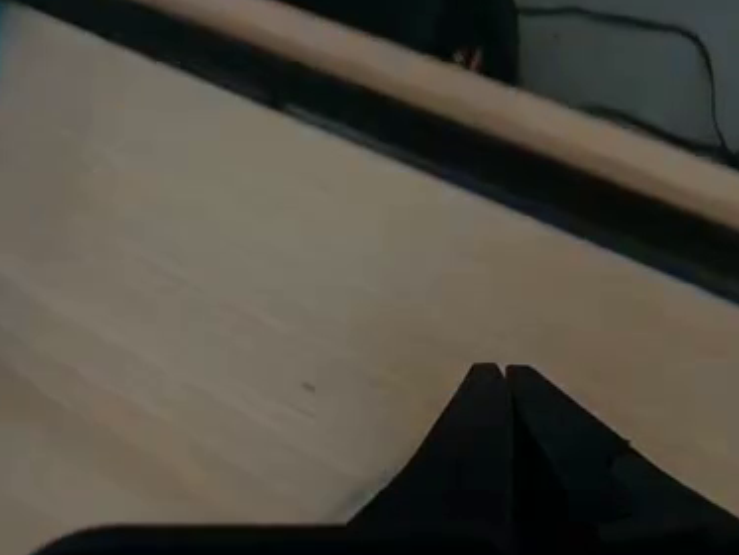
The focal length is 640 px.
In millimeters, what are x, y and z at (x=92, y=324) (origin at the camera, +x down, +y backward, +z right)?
(12, -177, -72)

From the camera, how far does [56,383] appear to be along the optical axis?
182mm

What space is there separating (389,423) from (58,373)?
92mm

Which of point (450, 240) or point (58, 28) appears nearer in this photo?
point (450, 240)

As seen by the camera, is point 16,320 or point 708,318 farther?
point 16,320

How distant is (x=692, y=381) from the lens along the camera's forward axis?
128 millimetres

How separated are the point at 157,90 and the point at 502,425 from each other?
12.8 centimetres

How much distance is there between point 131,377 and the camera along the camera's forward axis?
17.5 centimetres

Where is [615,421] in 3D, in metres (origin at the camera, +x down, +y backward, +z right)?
(0.031, -0.134, 0.053)

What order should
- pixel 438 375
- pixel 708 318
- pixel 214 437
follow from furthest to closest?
pixel 214 437 > pixel 438 375 > pixel 708 318

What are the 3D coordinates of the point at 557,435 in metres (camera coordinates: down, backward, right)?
(0.019, -0.074, 0.023)

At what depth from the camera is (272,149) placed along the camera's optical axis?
157mm

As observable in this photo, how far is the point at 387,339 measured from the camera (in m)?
0.15

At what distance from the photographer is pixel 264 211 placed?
6.24 inches

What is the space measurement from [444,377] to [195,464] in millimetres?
71

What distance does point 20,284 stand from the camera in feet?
0.60

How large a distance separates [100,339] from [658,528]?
15.6cm

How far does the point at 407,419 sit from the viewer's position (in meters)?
0.15

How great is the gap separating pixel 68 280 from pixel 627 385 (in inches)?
5.62

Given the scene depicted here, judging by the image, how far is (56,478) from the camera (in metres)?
0.19

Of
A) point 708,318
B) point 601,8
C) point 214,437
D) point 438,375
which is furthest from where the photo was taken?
point 601,8

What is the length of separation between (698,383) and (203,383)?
118 mm
